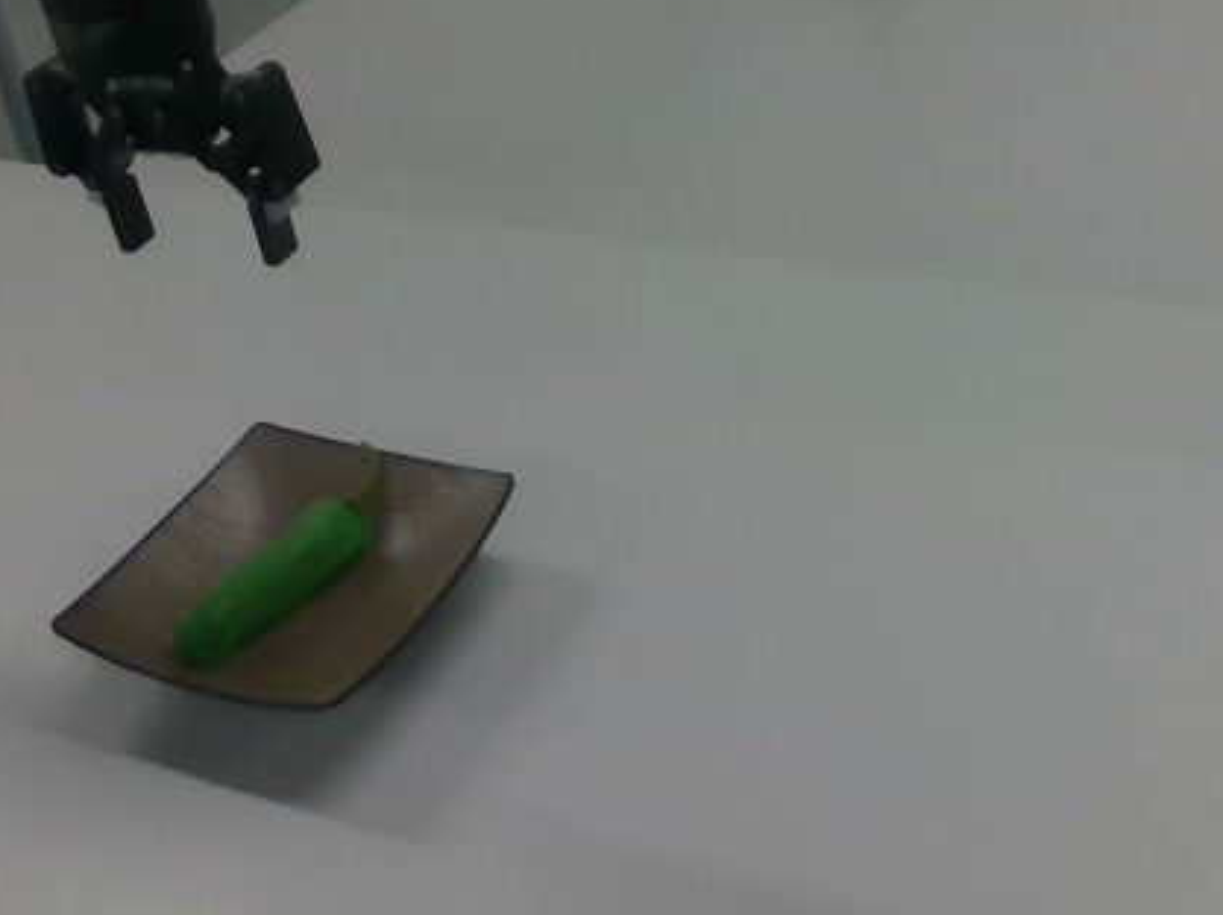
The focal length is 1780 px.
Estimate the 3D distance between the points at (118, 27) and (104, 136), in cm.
8.2
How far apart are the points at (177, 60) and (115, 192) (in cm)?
11.2
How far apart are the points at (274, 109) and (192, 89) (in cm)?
4.0
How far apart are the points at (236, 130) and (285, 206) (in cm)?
4.5
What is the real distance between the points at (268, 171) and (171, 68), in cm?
6.6
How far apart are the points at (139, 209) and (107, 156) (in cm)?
5.2
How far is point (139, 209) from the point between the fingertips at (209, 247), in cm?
4.7
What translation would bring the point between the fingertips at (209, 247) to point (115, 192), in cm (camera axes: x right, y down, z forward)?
-4.8, -2.9, -0.4
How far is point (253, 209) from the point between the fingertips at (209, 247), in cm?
5.8
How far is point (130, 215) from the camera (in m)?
0.93
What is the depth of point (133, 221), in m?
0.94
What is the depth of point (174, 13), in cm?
83.3
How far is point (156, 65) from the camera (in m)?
0.84
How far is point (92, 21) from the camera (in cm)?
82.1
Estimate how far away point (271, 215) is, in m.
0.89
